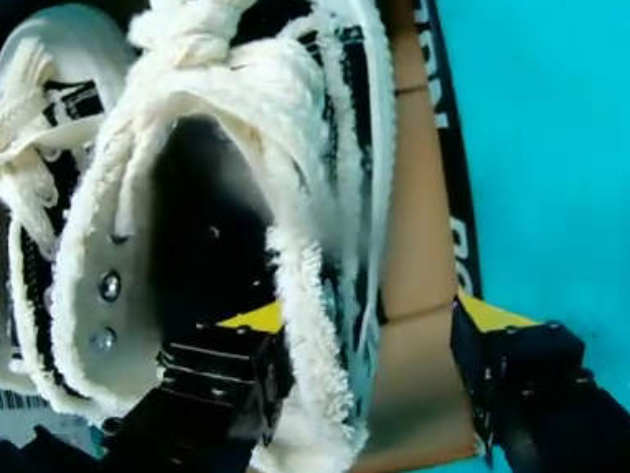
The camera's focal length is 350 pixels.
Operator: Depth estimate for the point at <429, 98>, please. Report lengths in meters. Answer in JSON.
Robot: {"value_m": 0.14}
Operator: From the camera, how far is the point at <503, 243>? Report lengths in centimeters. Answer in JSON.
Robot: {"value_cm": 11}
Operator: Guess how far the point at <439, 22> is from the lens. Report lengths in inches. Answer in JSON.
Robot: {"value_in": 4}
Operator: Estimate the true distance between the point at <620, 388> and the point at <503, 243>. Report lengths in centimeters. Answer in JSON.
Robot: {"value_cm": 7}
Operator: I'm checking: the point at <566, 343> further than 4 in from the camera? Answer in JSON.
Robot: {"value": false}
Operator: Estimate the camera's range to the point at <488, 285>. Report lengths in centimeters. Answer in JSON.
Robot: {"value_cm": 13}
